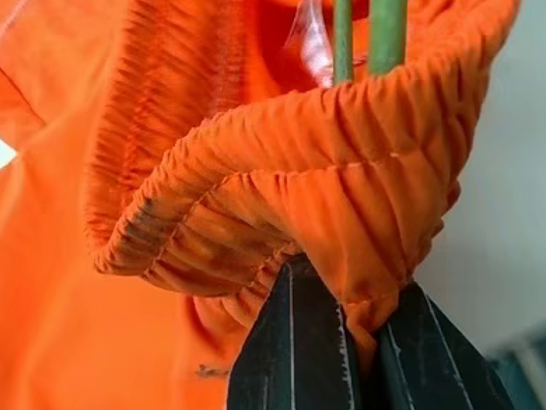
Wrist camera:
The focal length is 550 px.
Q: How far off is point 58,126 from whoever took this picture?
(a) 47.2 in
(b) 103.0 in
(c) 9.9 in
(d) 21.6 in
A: c
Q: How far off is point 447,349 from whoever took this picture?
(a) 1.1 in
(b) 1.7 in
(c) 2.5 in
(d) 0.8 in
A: c
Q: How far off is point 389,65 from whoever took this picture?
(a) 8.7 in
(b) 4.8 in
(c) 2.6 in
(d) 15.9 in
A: c
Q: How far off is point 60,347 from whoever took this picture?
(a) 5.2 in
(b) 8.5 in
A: b
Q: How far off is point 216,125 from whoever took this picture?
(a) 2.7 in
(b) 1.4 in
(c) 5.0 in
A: a
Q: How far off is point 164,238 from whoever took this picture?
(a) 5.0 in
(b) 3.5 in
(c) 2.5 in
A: b
